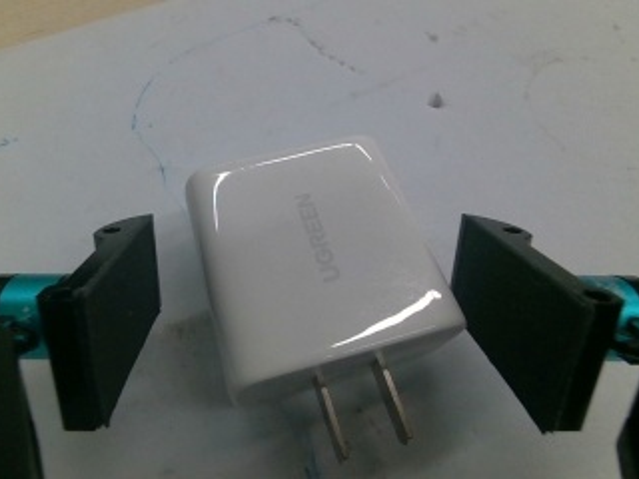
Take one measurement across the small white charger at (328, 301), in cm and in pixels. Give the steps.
True size ≈ 4.6 cm
Opposite edges: (217, 325), (442, 277)
Size in pixels = √((442 − 217)² + (325 − 277)²) = 230 px
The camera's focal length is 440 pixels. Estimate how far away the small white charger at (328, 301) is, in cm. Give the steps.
Depth = focal length × true size ÷ size in pixels = 440 × 4.6 ÷ 230 = 8.8 cm
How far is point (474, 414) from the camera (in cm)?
9.7
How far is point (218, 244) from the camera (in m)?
0.09
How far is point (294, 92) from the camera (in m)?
0.14
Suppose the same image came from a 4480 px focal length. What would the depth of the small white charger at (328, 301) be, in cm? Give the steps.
Depth = focal length × true size ÷ size in pixels = 4480 × 4.6 ÷ 230 = 89.6 cm
